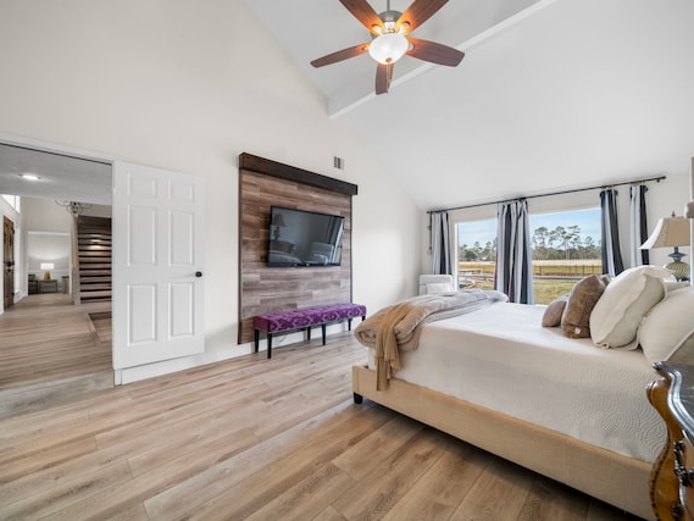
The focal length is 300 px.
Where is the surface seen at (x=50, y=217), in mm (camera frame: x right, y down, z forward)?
(-7931, -1141, 7947)

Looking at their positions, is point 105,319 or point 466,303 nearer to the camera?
point 466,303

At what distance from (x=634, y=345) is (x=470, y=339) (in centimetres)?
74

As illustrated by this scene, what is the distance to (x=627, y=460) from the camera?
3.98 feet

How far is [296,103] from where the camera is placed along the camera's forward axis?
4.05 meters

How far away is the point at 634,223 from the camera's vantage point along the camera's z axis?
4056 millimetres

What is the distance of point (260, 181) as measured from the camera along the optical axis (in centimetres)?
363

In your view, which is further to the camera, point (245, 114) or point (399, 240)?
point (399, 240)

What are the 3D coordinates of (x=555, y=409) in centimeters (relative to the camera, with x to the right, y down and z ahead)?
(98, 70, 140)

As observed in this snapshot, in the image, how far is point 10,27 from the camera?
7.26 feet

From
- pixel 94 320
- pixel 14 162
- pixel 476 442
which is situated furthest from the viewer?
pixel 94 320

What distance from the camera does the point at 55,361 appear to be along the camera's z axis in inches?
112

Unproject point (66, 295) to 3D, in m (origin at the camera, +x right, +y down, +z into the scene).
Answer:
(-7.35, 0.93, 7.78)

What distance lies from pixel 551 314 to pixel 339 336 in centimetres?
285

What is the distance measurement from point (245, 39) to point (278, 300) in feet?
10.5

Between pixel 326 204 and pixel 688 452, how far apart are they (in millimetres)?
4036

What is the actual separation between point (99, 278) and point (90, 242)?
863 millimetres

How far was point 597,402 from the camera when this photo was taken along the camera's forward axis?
129 centimetres

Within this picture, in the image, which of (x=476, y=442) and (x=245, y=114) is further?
(x=245, y=114)

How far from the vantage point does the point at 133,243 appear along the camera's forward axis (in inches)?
106

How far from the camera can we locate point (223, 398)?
2371mm

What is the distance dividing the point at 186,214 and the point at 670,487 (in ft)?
11.6

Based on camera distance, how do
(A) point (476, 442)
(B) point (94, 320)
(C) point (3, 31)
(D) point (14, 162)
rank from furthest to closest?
(B) point (94, 320) → (D) point (14, 162) → (C) point (3, 31) → (A) point (476, 442)
